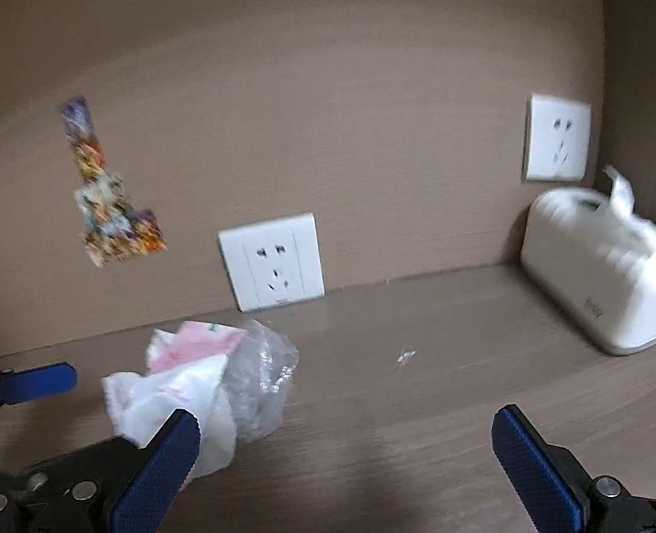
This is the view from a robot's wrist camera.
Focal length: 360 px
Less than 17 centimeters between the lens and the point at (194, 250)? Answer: No.
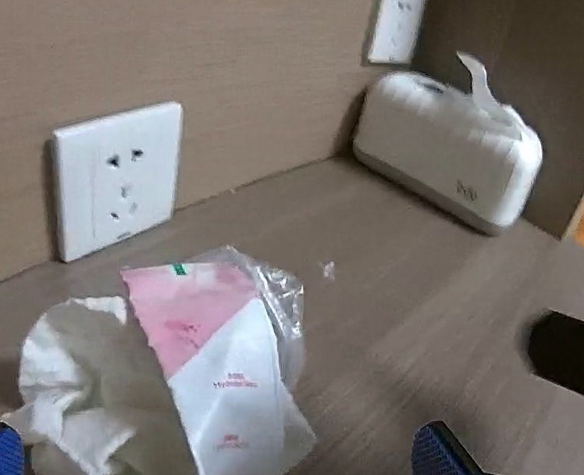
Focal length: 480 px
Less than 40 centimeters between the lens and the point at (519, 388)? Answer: Yes.
